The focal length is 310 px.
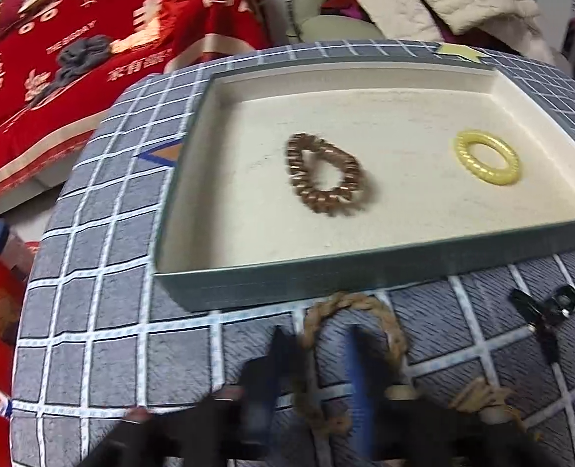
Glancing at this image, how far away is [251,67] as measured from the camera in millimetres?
248

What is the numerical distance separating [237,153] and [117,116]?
203 millimetres

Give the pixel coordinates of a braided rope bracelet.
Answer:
[378,308]

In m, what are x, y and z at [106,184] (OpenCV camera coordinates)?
(-0.150, -0.042, 0.220)

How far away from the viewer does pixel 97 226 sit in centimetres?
19.2

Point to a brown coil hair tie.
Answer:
(326,179)

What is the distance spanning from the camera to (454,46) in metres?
0.361

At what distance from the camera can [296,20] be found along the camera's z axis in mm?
794

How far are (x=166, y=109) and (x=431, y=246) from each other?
29.4cm

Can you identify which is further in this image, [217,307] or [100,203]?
[100,203]

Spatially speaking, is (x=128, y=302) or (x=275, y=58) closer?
(x=128, y=302)

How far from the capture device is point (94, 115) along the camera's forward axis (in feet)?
2.696

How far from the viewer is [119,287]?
0.157 m

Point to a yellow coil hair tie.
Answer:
[487, 158]

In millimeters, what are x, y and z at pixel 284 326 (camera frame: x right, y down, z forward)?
(-2, 41, 133)

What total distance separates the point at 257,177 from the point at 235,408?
5.74 inches

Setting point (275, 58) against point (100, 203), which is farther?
point (275, 58)

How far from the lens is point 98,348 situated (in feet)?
0.440

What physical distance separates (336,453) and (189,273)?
9.1cm

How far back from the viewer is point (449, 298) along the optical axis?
13.0cm

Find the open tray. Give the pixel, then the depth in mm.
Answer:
(413, 258), 117 mm
